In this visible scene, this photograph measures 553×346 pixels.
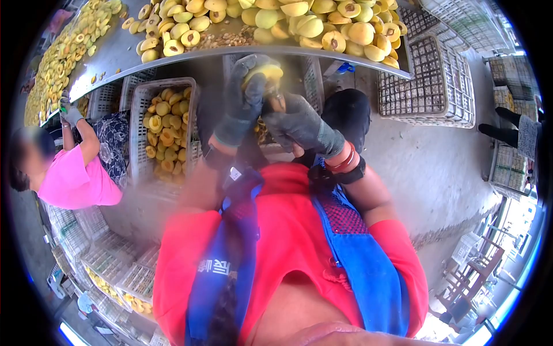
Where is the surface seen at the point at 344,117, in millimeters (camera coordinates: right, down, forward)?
(163, -123, 410)

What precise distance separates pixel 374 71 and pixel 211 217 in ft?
3.550

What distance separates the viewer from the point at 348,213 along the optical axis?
28.7 centimetres

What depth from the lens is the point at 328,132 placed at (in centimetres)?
27.6

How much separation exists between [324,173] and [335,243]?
15.9 cm

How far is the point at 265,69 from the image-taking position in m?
0.224

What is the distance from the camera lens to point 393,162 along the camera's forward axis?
0.948 m

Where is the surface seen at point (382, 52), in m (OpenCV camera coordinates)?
(0.302, -0.330, 0.372)

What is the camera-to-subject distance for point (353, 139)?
0.427 metres

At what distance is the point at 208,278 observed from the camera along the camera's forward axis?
15.9 cm

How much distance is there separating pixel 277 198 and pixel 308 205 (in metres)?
0.059

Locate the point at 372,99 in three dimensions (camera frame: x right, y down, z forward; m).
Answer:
(0.535, -0.382, 0.861)

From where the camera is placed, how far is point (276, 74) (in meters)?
0.233

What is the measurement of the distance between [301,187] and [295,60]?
0.702 meters

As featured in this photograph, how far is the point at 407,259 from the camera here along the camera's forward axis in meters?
0.185

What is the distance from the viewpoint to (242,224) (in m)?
0.237
